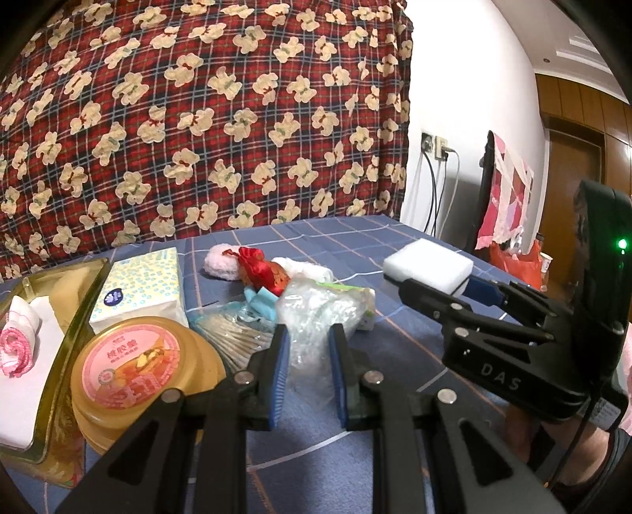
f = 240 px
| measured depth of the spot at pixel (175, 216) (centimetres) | 45.0 |
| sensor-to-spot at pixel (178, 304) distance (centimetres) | 18.2 |
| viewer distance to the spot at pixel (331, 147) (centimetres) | 54.0 |
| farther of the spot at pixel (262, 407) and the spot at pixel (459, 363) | spot at pixel (459, 363) |
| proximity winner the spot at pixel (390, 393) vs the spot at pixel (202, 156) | spot at pixel (390, 393) |
